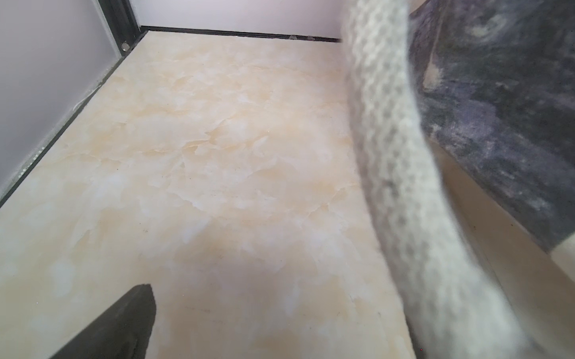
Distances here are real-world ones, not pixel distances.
From the spot at pixel (x=385, y=325), how far is the spot at pixel (x=35, y=175)? Reply in plain English.
The spot at pixel (x=385, y=325) and the spot at pixel (x=35, y=175) are 11.4 in apart.
Looking at this photo, what's the depth of the spot at pixel (x=258, y=241)? Reply in plain English.
The estimated depth of the spot at pixel (x=258, y=241) from the camera is 7.9 in.
Would you say the spot at pixel (x=339, y=238) is behind the spot at pixel (x=339, y=150), depth-wise, from the camera's view?
No.
Depth-wise, which is further back, the spot at pixel (x=64, y=154) or the spot at pixel (x=385, y=325)? Reply in plain English.
Between the spot at pixel (x=64, y=154) and the spot at pixel (x=385, y=325), the more distant from the lens is the spot at pixel (x=64, y=154).
For this image, determine the depth of the spot at pixel (x=13, y=151). Reply in plain English.
The camera's distance to the spot at pixel (x=13, y=151) comes out to 10.4 in.
In this picture, how far from the camera is the spot at pixel (x=35, y=175)? Reply in plain English.
The camera sees the spot at pixel (x=35, y=175) at a depth of 8.6 in.
